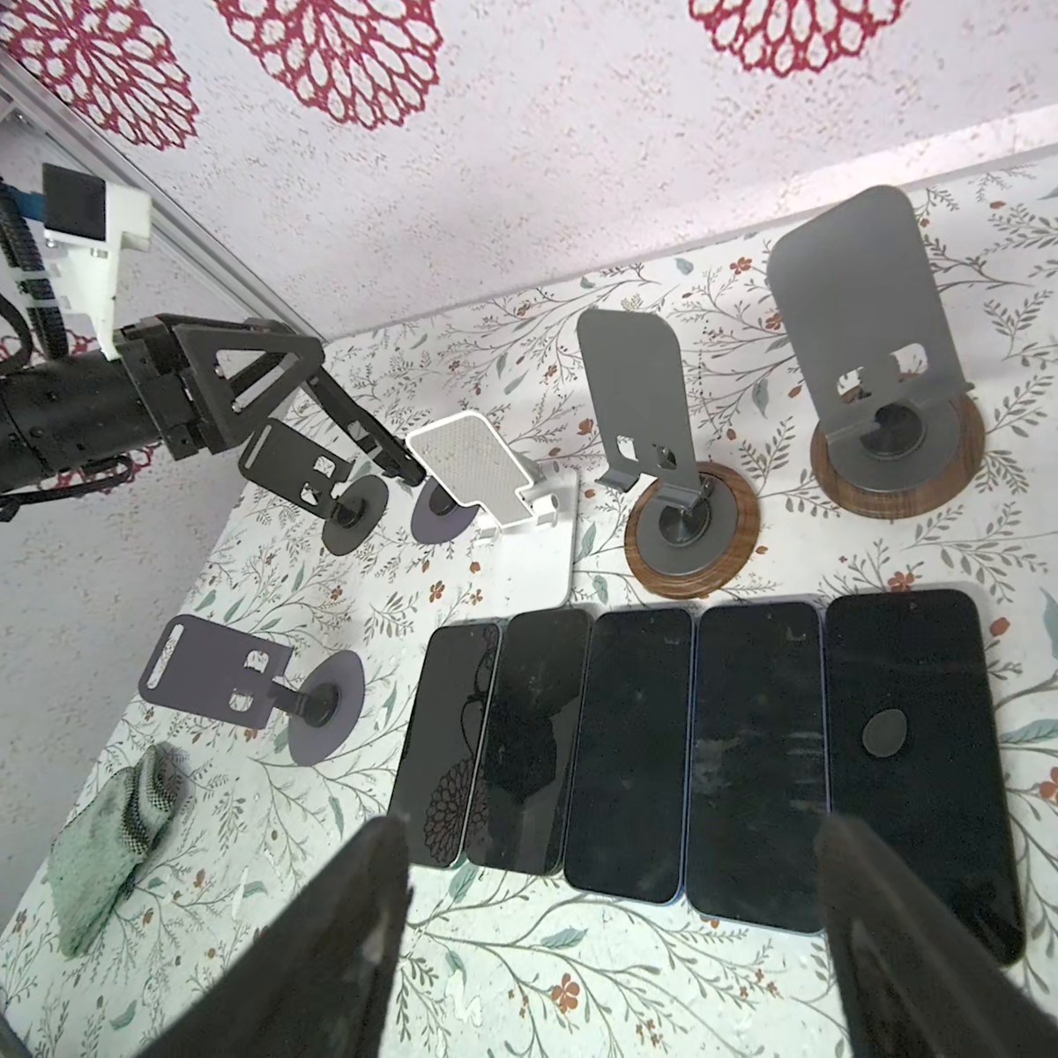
Is the breadth of the black phone at <758, 740> smaller than 11 centimeters? Return a boolean.
true
Depth reading at the black phone at <758, 740>?
~30.5 centimeters
